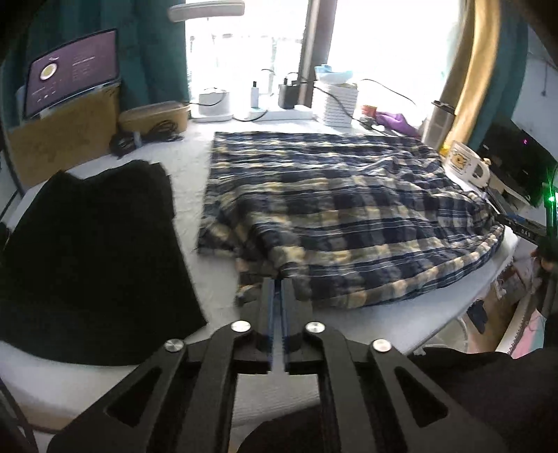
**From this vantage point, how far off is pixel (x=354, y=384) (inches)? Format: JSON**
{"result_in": 1.9}

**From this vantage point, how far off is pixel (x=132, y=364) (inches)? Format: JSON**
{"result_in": 4.2}

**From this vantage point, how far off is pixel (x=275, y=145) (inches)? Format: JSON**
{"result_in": 13.8}

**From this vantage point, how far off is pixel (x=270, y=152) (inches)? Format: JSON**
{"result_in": 13.0}

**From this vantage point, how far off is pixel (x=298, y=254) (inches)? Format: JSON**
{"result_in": 6.8}

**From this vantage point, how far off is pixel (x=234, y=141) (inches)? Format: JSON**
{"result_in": 13.7}

